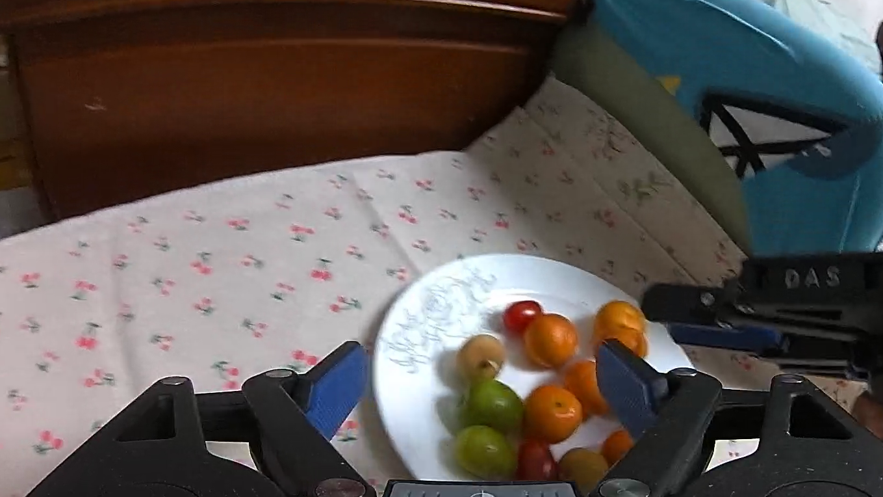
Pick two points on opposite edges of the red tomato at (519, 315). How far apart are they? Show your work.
Physical size ≈ 2.4 cm
Edges: (507, 330), (533, 300)
Apparent size = √((533 - 507)² + (330 - 300)²) = 40 px
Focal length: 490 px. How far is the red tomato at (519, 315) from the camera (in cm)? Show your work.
Distance from the camera = focal length × physical size / apparent size = 490 × 2.4 / 40 = 29.4 cm
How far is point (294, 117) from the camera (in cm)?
34.4
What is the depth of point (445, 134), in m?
0.43
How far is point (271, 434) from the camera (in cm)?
7.3
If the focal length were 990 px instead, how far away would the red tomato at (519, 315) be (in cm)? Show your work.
Distance from the camera = focal length × physical size / apparent size = 990 × 2.4 / 40 = 59.4 cm
